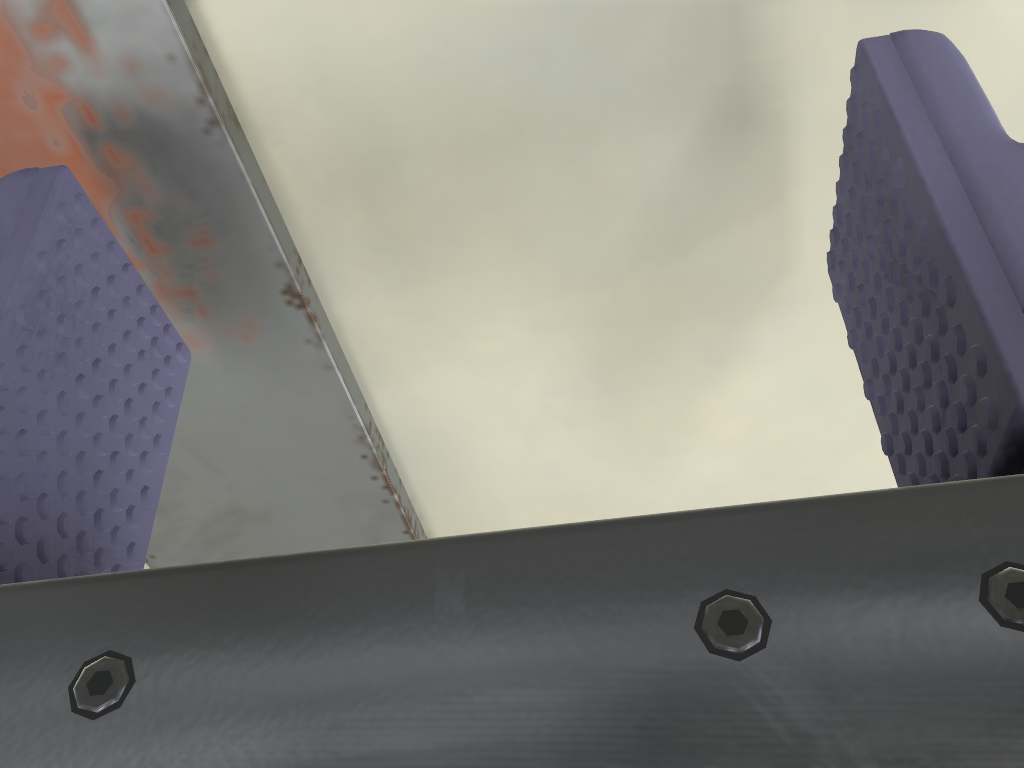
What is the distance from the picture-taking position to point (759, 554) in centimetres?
6.5

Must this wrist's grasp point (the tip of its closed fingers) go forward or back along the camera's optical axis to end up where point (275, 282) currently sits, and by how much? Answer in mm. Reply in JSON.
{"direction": "forward", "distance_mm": 25}

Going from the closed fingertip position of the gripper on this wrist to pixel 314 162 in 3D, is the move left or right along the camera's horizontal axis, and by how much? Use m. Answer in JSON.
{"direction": "left", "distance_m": 0.025}

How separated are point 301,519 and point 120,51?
10.3 centimetres

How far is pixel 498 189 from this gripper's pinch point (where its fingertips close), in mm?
22

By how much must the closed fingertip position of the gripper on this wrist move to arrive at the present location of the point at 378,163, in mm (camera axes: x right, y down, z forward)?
(-15, -11, 17)

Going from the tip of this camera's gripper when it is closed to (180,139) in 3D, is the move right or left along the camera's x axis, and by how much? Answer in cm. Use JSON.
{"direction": "left", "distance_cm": 4.1}

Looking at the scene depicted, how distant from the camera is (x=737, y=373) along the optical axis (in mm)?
180

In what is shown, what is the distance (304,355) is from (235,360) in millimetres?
12

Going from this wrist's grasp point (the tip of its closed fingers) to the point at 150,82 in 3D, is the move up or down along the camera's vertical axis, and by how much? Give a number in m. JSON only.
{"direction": "up", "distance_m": 0.018}

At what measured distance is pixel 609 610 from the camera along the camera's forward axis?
6.4cm

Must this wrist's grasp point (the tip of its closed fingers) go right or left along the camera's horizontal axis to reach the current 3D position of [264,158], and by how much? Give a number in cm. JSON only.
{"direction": "left", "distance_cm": 3.2}

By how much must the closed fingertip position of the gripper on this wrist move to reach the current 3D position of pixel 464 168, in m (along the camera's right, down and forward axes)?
(-0.002, -0.011, 0.018)

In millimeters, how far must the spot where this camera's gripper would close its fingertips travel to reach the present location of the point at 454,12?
28

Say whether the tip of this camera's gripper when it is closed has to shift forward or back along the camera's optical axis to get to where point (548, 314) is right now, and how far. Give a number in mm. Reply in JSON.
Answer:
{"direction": "forward", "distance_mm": 39}

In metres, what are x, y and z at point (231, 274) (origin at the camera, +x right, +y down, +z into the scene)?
(-0.044, -0.017, 0.153)

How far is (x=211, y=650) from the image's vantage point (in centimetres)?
6.7

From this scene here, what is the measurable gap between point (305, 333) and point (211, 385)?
2.2 centimetres

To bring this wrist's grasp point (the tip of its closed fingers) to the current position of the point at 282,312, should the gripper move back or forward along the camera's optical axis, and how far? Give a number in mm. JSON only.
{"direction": "forward", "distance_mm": 30}

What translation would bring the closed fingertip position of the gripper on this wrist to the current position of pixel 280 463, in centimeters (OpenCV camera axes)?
(-4.0, 3.7, 5.7)
